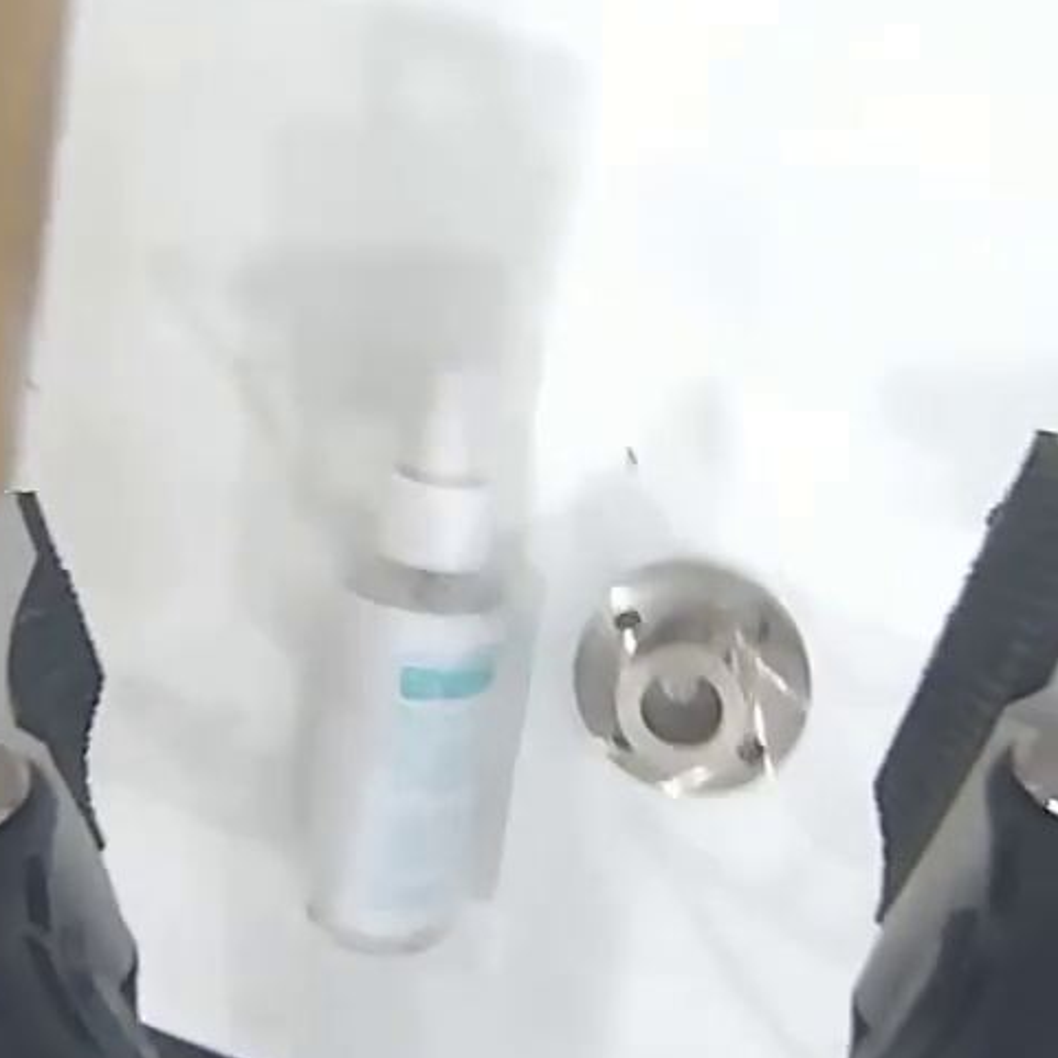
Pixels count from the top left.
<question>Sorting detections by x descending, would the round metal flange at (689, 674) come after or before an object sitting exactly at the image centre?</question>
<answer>Before.</answer>
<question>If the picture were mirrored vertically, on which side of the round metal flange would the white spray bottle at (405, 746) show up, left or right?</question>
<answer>Left.</answer>
